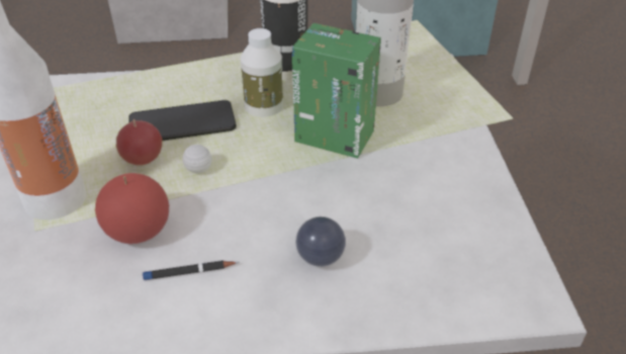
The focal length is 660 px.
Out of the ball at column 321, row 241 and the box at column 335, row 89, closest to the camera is the ball.
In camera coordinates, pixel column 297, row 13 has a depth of 38 inches.
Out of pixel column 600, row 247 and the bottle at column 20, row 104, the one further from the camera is pixel column 600, row 247.
